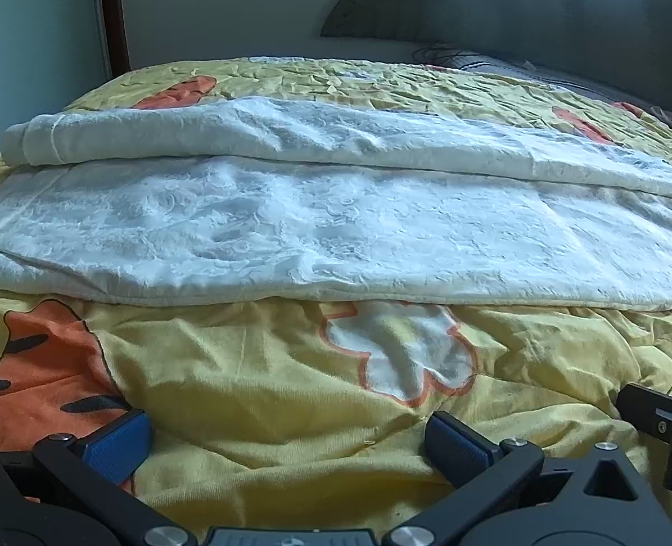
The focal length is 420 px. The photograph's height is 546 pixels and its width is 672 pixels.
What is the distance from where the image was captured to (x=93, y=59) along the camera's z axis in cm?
113.3

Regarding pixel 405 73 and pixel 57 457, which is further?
pixel 405 73

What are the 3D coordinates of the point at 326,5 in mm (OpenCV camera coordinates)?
(-7, -933, 1251)

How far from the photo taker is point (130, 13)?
46.69 inches

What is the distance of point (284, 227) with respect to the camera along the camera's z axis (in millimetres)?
233

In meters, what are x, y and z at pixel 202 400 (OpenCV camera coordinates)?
(-0.047, 0.044, 0.138)

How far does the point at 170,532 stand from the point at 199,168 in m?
0.26

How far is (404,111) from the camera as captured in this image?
1.448 feet

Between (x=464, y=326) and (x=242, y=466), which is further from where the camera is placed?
(x=464, y=326)

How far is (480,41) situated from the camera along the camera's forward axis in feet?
4.29

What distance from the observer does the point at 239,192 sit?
26.1cm

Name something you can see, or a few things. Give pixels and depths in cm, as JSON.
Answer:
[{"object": "thicker strip", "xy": [352, 138], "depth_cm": 30.9}, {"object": "yellow quilt", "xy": [240, 391], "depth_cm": 14.0}]

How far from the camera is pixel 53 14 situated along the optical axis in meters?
0.83

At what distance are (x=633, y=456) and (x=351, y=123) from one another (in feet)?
0.99

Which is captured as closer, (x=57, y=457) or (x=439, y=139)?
(x=57, y=457)

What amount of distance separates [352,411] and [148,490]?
75 millimetres

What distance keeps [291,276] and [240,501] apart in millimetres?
101

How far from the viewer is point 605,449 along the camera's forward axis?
8.5cm
